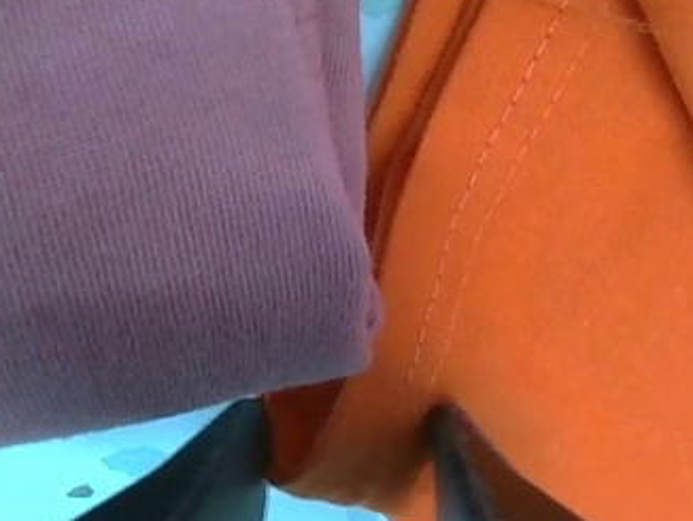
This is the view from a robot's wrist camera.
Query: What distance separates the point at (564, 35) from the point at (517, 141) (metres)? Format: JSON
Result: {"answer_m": 0.018}
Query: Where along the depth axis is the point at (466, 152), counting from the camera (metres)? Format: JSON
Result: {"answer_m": 0.135}
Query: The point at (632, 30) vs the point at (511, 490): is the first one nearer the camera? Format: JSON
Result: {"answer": false}
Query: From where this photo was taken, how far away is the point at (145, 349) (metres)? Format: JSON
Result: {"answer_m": 0.084}
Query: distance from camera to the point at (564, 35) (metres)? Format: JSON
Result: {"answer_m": 0.129}
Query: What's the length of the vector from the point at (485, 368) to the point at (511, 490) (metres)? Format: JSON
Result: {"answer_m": 0.049}
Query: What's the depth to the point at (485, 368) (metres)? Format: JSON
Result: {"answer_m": 0.147}
